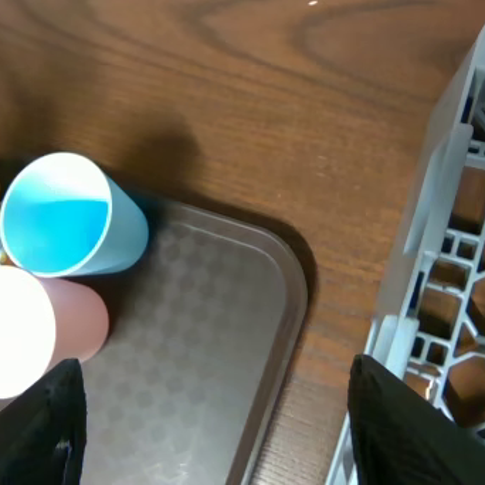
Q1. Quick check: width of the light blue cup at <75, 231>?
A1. 9.1 cm

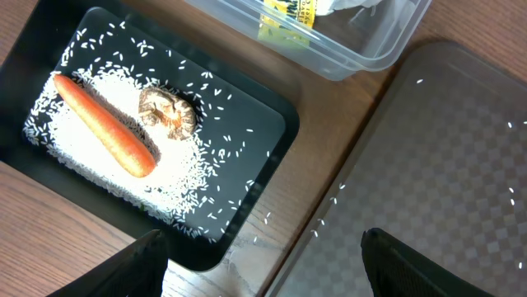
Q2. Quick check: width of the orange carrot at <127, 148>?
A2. 2.4 cm

